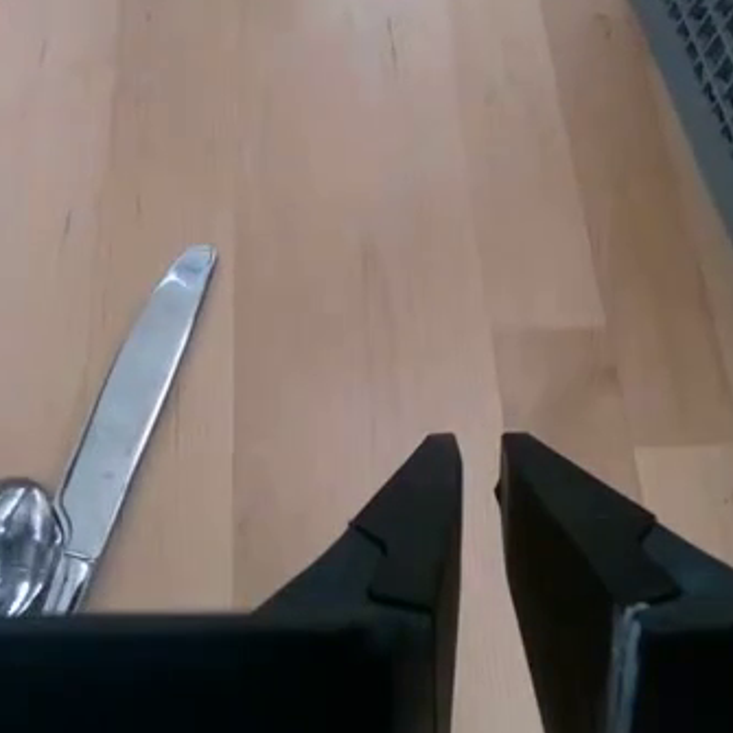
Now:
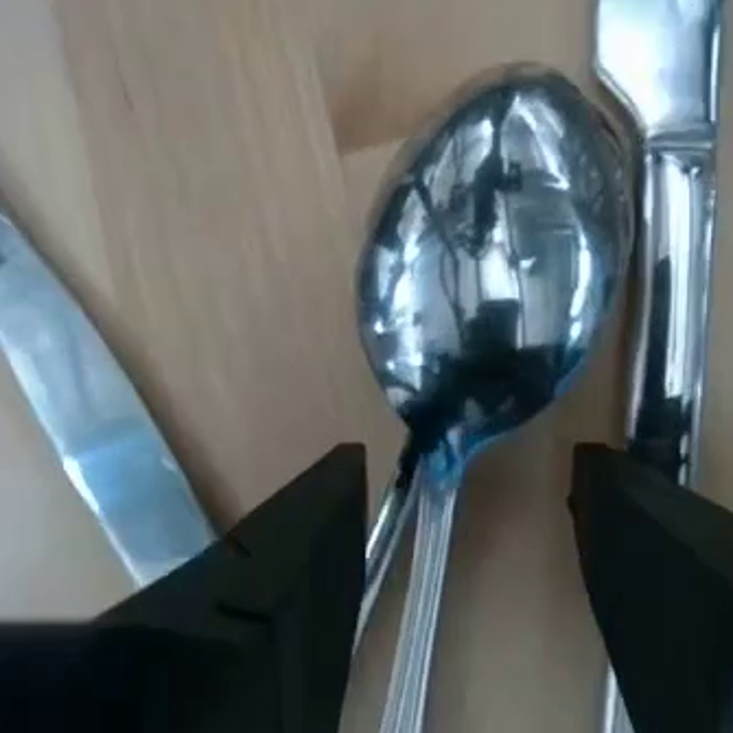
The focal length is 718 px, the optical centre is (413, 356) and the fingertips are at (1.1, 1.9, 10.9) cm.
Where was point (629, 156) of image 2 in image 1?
[57, 547]
